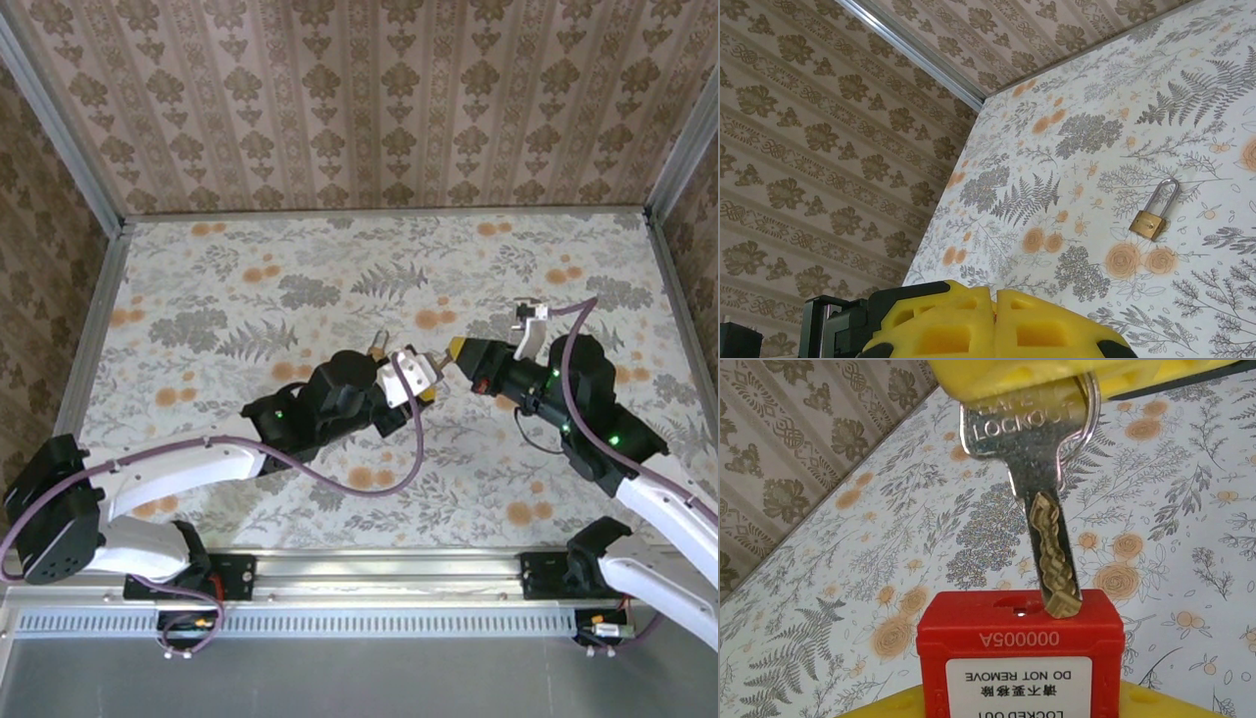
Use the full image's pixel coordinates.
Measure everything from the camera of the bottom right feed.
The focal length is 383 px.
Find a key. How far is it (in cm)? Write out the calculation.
Pixel: (1025, 436)
Opposite edges: (1022, 388), (1077, 612)
Size in the image = √((1077 − 1022)² + (612 − 388)²) = 231 px
Real size ≈ 4.2 cm
Depth = focal length × real size ÷ size in the image = 383 × 4.2 ÷ 231 = 7.0 cm
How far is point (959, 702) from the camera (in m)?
0.075
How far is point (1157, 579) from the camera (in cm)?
32.9
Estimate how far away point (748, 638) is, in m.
0.435
